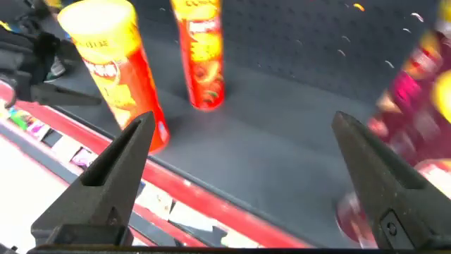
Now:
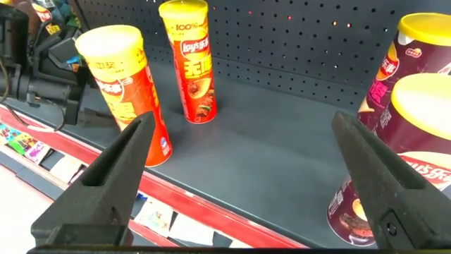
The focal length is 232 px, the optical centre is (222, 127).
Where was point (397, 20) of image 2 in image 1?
[434, 5]
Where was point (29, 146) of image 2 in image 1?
[31, 121]
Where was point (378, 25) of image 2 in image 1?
[407, 9]
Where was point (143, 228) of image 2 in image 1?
[144, 209]
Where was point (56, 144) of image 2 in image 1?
[55, 123]
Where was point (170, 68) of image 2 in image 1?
[176, 49]
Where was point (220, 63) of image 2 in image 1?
[230, 45]
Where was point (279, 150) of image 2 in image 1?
[287, 143]
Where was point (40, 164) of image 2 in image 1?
[42, 140]
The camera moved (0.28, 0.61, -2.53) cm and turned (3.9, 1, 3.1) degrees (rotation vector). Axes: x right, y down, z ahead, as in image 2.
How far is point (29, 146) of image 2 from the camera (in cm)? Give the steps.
In image 1: (31, 121)
Lens distortion: small
Without the rotation = (31, 121) rotated by (-3.9, -1, -3.1) degrees = (24, 147)
Parallax in x = 24 − 29 = -5 px, too small to triangulate
Depth by eye ≈ 99.2 cm
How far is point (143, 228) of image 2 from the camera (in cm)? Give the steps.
In image 1: (144, 209)
Lens distortion: small
Without the rotation = (144, 209) rotated by (-3.9, -1, -3.1) degrees = (142, 232)
Parallax in y = 232 − 228 = 4 px, too small to triangulate
Depth by eye ≈ 73.6 cm
